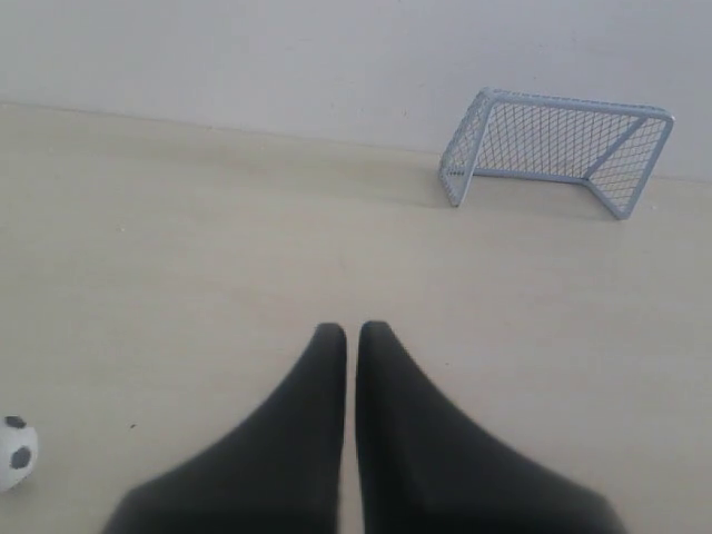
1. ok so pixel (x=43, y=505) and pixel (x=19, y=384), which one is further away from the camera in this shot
Between pixel (x=43, y=505) and pixel (x=19, y=384), the more distant from the lens is pixel (x=19, y=384).
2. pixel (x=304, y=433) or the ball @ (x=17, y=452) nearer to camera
Of pixel (x=304, y=433) and the ball @ (x=17, y=452), the camera is closer to pixel (x=304, y=433).
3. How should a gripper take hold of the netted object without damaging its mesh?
Gently, by its frame
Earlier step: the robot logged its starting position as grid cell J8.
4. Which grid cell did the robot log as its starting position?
The robot logged grid cell J8 as its starting position.
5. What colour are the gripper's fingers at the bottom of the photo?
Black
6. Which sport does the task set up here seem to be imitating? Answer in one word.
Soccer
